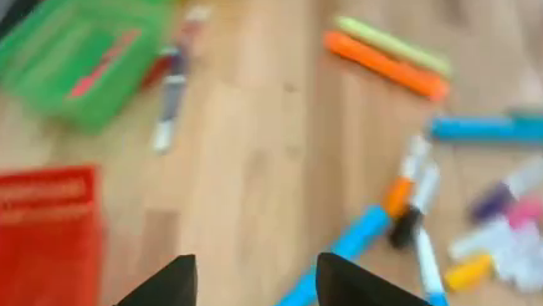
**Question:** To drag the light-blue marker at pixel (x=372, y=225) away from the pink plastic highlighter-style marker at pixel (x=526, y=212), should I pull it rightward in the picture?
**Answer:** no

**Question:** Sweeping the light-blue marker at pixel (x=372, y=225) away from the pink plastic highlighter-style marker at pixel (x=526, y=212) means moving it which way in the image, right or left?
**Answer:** left

